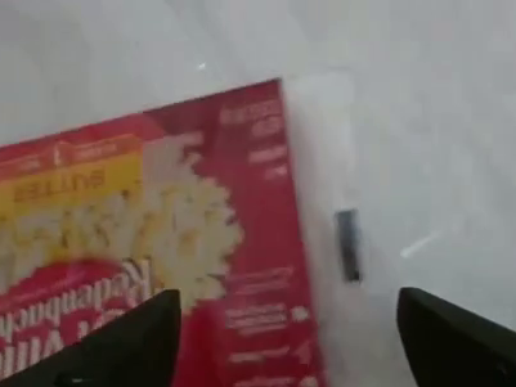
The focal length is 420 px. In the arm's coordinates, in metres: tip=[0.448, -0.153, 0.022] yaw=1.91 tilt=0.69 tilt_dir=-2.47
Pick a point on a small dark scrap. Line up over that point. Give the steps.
Small dark scrap: pixel (350, 244)
Going straight down, the gripper lands at: (290, 305)
Offset right in the image ≈ 0.016 m
Offset up in the image ≈ 0.020 m
Image right, in the arm's axes = (cos(yaw), sin(yaw)) = (cos(1.91), sin(1.91)) = (-0.333, 0.943)
Image up, in the arm's axes = (-sin(yaw), cos(yaw)) = (-0.943, -0.333)
Move = offset right × image right + offset up × image up = 0.016 × (-0.333, 0.943) + 0.020 × (-0.943, -0.333) = (-0.024, 0.008) m
Goal = tip + move = (0.448, -0.153) + (-0.024, 0.008) = (0.424, -0.145) m
Distance to move = √((-0.024)² + 0.008²) = 0.025 m
Lined up before the move (within 0.02 m)? 0.025 ≥ 0.02, so no
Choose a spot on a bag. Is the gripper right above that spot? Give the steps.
Bag: pixel (103, 244)
Going straight down, the gripper lands at: (290, 305)
Offset right in the image ≈ -0.058 m
Offset up in the image ≈ 0.019 m
Image right, in the arm's axes = (cos(yaw), sin(yaw)) = (cos(1.91), sin(1.91)) = (-0.333, 0.943)
Image up, in the arm's axes = (-sin(yaw), cos(yaw)) = (-0.943, -0.333)
Move = offset right × image right + offset up × image up = -0.058 × (-0.333, 0.943) + 0.019 × (-0.943, -0.333) = (0.001, -0.061) m
Goal = tip + move = (0.448, -0.153) + (0.001, -0.061) = (0.449, -0.214) m
Distance to move = √(0.001² + (-0.061)²) = 0.061 m
Lined up (within 0.02 m)? 0.061 ≥ 0.02, so no
